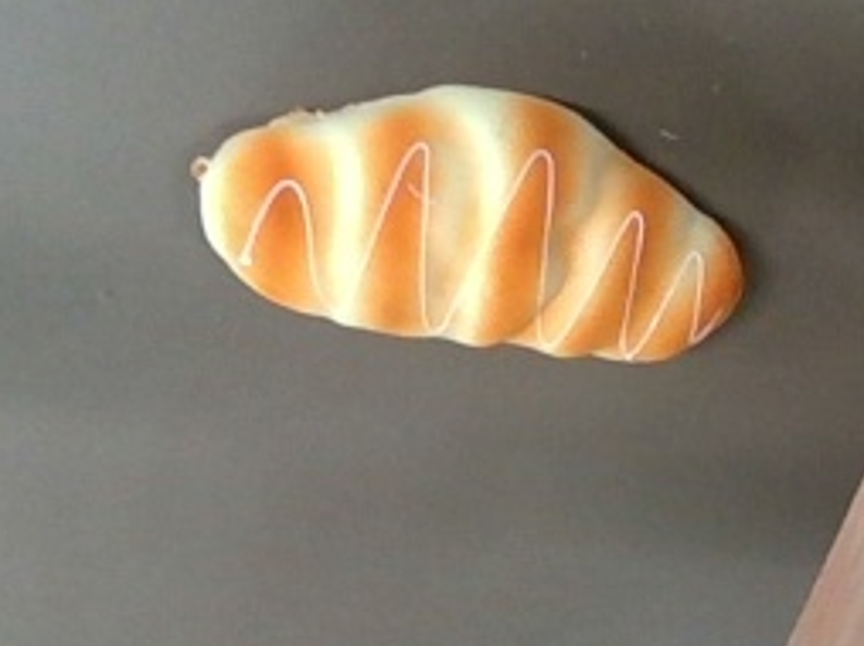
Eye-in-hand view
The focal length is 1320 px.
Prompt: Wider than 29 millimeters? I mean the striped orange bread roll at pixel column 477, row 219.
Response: Yes

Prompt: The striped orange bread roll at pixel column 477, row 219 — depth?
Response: It's roughly 30.1 centimeters from the lens.

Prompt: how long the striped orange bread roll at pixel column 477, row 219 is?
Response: Probably 13.1 centimeters.

